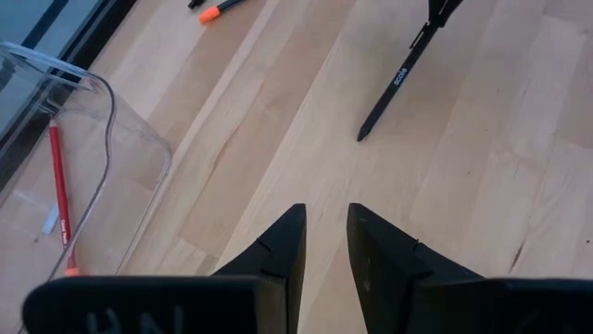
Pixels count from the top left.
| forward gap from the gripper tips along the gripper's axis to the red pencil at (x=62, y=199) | 17.0 cm |
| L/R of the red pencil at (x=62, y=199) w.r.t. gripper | left |
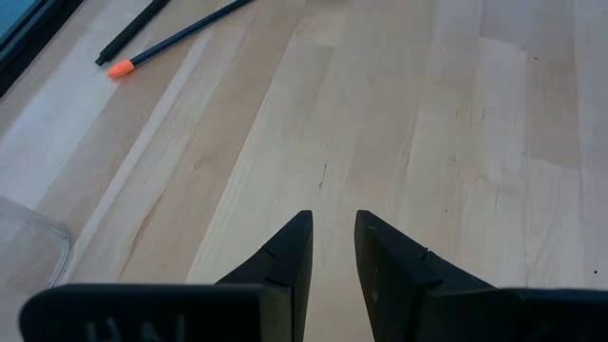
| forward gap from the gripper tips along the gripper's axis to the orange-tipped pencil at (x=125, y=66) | 21.7 cm |
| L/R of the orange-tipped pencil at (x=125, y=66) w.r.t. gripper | left |
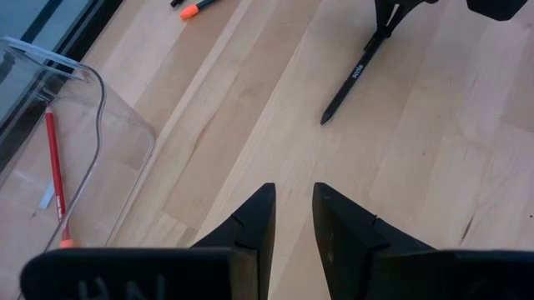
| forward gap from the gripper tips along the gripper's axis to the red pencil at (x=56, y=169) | 17.7 cm |
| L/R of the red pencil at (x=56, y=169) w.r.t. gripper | left |
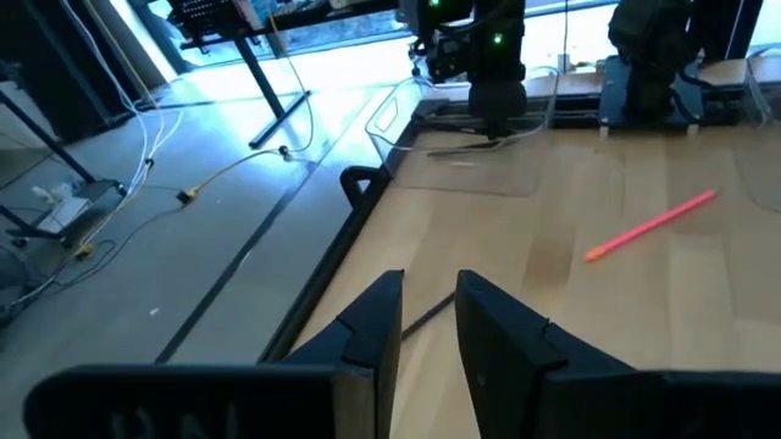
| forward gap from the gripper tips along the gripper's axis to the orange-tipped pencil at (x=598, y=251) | 30.7 cm |
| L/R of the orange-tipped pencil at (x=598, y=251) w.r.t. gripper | right |
